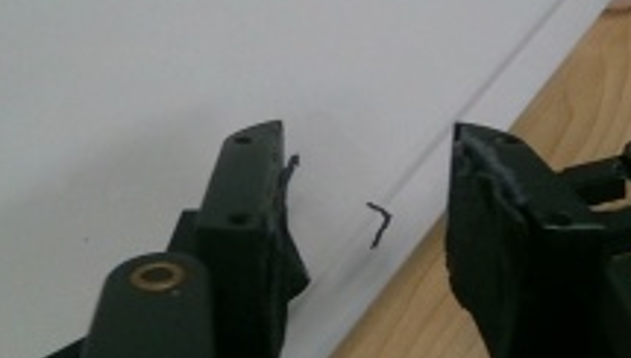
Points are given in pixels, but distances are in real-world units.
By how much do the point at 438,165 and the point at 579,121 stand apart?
285 millimetres

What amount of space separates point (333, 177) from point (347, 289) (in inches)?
0.96

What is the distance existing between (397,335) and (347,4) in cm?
18.7

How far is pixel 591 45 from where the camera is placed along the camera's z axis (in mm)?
427

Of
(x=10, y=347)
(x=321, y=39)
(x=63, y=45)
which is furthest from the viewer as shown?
(x=321, y=39)

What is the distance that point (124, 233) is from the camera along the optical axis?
120 millimetres

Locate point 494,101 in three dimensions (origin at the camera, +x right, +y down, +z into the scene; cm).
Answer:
(4.4, -1.9, 15.7)

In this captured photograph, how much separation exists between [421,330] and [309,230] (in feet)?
0.621

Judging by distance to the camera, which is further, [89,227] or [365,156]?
[365,156]

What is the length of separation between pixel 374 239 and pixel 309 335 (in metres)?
0.025

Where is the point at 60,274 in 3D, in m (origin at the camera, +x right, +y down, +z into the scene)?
(-0.046, 0.017, 0.113)

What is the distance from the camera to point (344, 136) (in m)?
0.142

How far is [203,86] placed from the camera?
0.445 feet

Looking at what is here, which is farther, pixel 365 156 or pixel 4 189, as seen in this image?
pixel 365 156

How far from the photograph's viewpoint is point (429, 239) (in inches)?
12.81

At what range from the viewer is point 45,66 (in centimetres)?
12.5

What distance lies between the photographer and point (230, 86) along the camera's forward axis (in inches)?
5.42

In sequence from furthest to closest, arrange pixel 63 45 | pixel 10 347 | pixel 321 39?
1. pixel 321 39
2. pixel 63 45
3. pixel 10 347

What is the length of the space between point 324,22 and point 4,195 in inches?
3.15

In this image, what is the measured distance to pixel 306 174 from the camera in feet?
0.449

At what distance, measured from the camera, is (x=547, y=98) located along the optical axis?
394 millimetres

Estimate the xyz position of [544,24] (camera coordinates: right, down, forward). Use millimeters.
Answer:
(62, -42, 172)

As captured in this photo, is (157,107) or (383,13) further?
(383,13)
